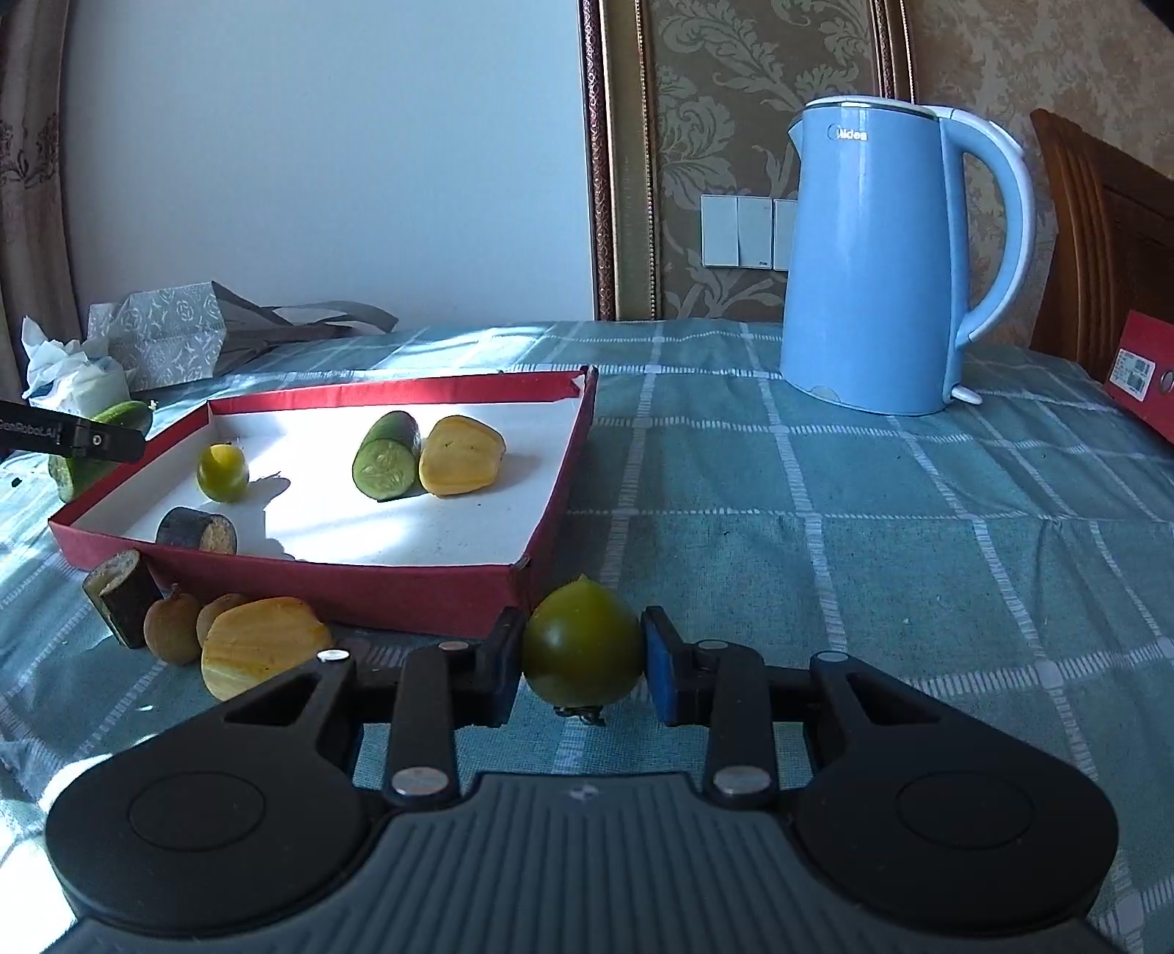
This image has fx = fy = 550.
### Check which of the red box at pixel 446,601 and the green round fruit at pixel 580,641 is farther from the camera.
Options: the red box | the green round fruit
the red box

### the green round fruit at pixel 580,641, width
Options: 0.057 m | 0.015 m | 0.008 m | 0.029 m
0.029 m

